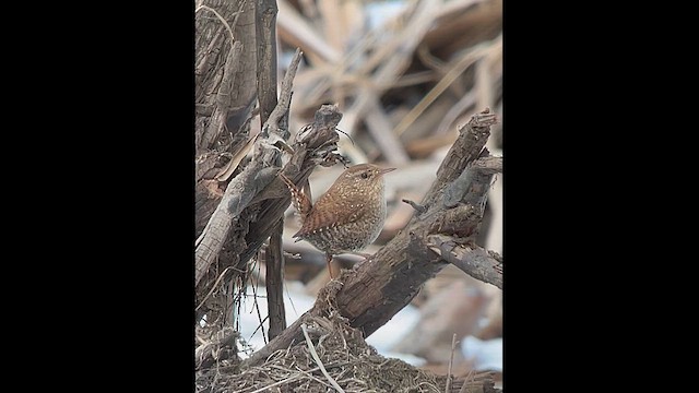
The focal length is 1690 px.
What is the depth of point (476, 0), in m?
1.102
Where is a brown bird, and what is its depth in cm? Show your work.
Position in the image: (343, 212)
Edges: (296, 240), (394, 168)
Size in pixels = sqrt((394 - 296)**2 + (240 - 168)**2) = 122 px
True size ~ 7.9 cm
Distance from the camera = focal length * true size / size in pixels = 1690 * 7.9 / 122 = 109.4 cm
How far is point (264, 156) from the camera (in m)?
1.114
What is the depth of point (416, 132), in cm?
112.3
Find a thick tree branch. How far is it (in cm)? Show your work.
Position in the image: (411, 242)
Edges: (253, 362), (494, 116)
Size in pixels = sqrt((494 - 253)**2 + (362 - 116)**2) = 344 px
True size ~ 22.1 cm
Distance from the camera = focal length * true size / size in pixels = 1690 * 22.1 / 344 = 108.6 cm
